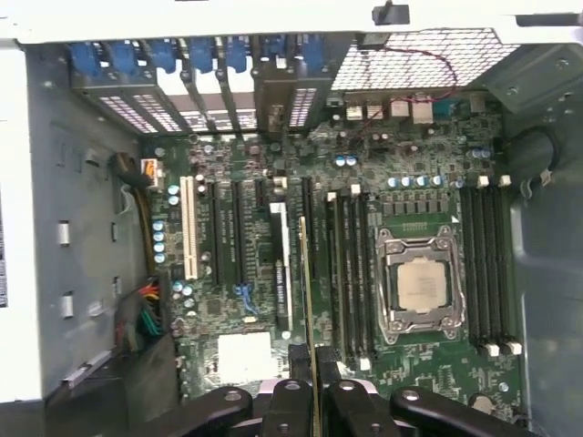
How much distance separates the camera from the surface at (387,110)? It's about 305 mm away.
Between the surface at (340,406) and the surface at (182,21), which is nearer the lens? Looks like the surface at (340,406).
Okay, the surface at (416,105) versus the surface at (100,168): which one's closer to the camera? The surface at (100,168), by the look of it.
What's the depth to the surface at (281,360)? Looks like 309 mm.
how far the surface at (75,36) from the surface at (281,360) Approximately 267 mm.
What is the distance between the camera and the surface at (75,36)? About 162 mm from the camera.
